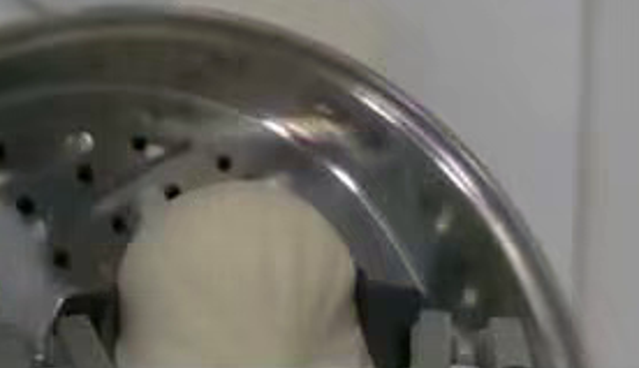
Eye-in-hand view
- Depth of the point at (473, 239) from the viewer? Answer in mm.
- 283 mm
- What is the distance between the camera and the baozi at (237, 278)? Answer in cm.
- 23.6 cm
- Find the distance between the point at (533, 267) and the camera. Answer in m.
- 0.279 m
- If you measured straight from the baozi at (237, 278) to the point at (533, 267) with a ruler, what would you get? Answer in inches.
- 4.2 in
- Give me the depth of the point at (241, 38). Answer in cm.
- 25.4 cm
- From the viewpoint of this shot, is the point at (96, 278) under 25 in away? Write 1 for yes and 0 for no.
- 1
